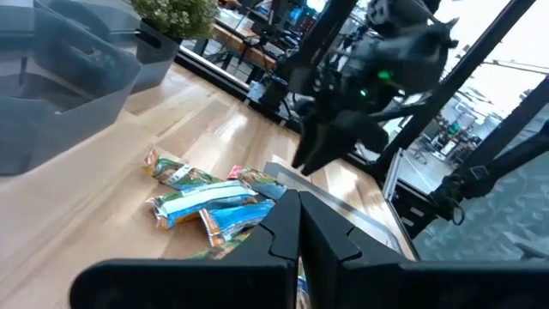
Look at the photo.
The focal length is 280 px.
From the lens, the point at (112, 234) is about 0.246 metres away.
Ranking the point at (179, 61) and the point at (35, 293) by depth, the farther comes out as the point at (179, 61).
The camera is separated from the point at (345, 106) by 0.373 metres.
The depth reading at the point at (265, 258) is 0.057 metres.
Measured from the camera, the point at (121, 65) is 0.370 metres away.
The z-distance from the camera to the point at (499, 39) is 0.673 metres.
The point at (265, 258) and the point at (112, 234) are 0.243 metres apart.
